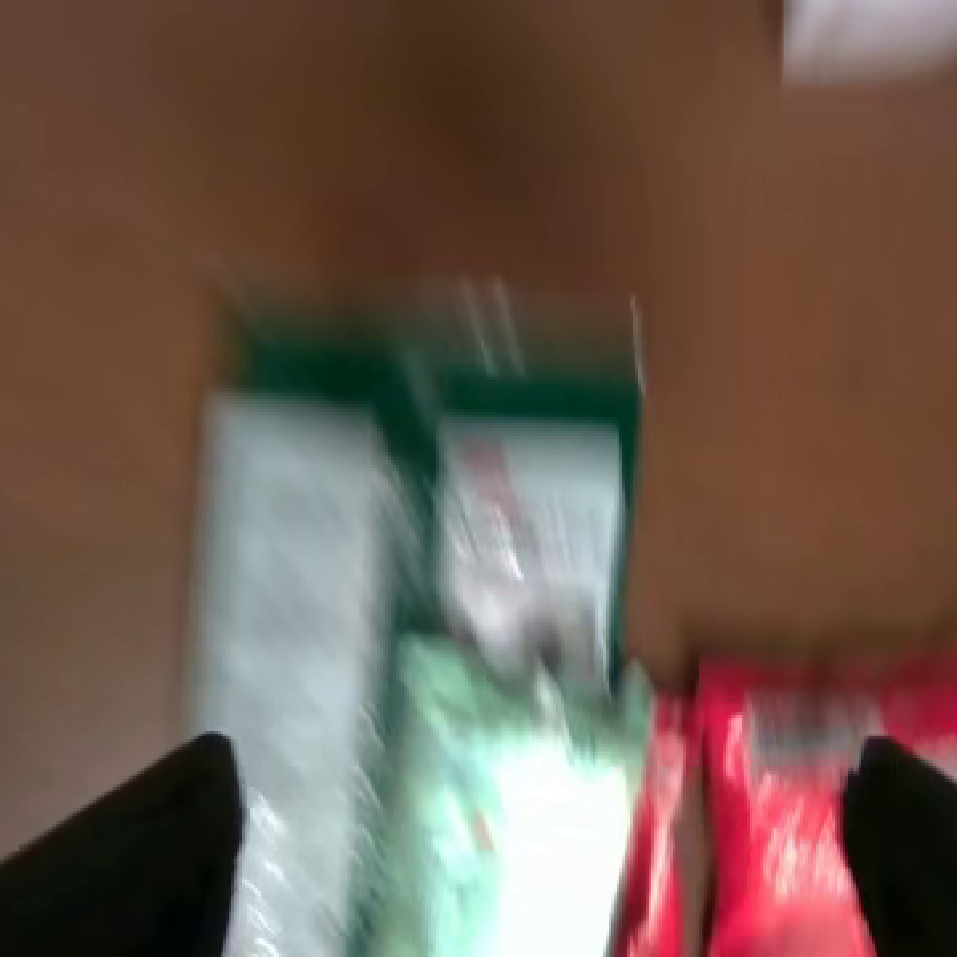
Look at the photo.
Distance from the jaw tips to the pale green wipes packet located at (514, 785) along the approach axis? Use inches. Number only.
4.5
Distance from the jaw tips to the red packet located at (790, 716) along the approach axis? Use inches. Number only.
5.6
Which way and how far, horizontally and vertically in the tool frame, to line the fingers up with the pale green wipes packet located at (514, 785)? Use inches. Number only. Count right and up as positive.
(-0.2, -4.6)
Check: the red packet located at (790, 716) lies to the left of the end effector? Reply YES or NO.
NO.
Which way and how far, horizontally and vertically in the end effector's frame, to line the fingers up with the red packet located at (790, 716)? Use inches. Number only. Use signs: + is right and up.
(3.2, -4.6)
